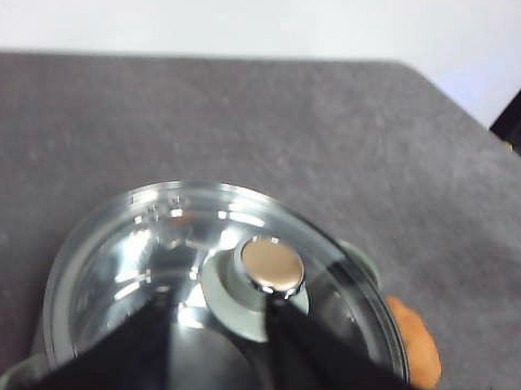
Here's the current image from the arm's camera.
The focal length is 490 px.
left or right the lid:
left
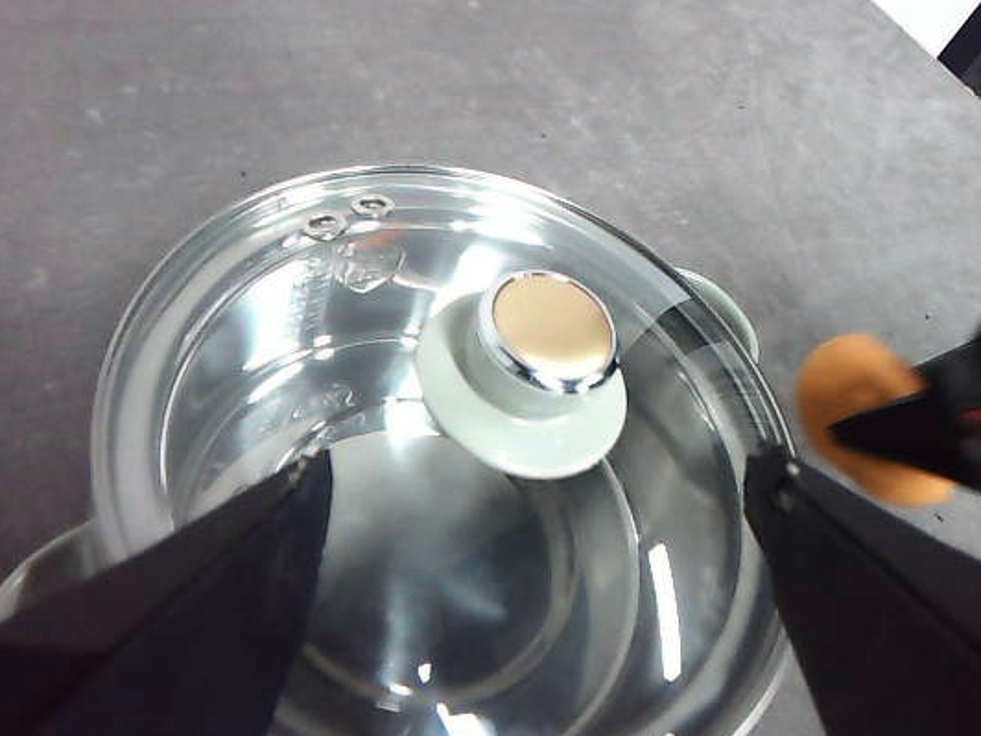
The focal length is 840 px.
left or right the lid located at [496, 605]:
left
